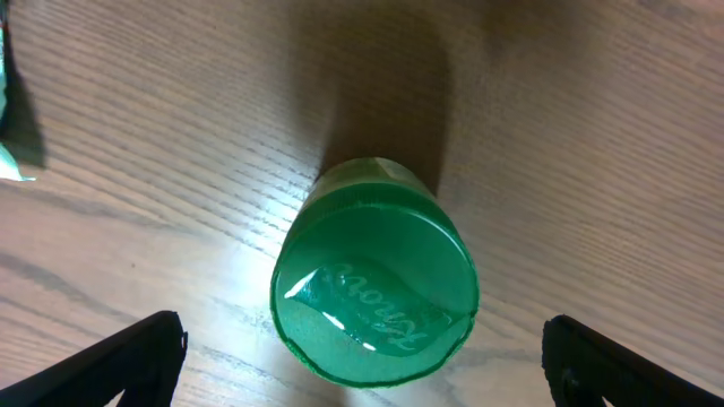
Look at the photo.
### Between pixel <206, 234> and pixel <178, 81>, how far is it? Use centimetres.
7.8 centimetres.

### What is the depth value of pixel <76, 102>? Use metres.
0.176 metres.

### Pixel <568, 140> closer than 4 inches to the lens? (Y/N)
N.

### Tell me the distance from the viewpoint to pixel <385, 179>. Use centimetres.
11.8 centimetres.

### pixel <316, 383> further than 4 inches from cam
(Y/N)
Y.

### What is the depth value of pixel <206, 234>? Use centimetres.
19.5 centimetres.

